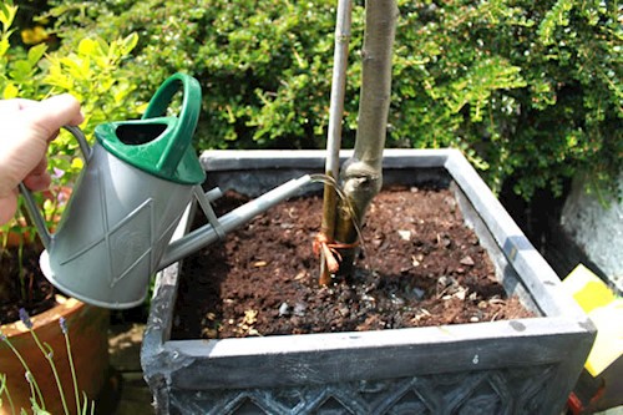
Input: Can you tell whether the long metal spout at x=231, y=221 is broader than 4 centimetres?
Output: no
Input: Edge to edge, how wide is the watering can at x=137, y=203? No need to be exact.
Output: About 17 centimetres.
Input: How long is the long metal spout at x=231, y=221 please? No need to be exact.
Output: Estimated 19 centimetres.
Input: How far does the watering can at x=137, y=203 lie from the point of view of this shot? No need to be exact.
Output: 89 centimetres or so.
Input: What gripper opening do I need for the green lid of watering can at x=160, y=135? No need to be exact.
Output: 10 centimetres wide.
Input: Where along the depth axis is the wooden frame edge of planter, counting from the camera? No need to be exact.
Output: Its depth is about 93 centimetres.
